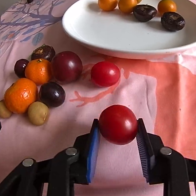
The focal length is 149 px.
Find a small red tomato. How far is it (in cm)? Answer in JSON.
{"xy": [118, 127], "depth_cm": 10.3}
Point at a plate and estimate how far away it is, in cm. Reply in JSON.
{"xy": [111, 33], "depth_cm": 22.7}
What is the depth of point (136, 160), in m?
0.121
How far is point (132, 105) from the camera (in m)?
0.157
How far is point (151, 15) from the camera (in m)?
0.232
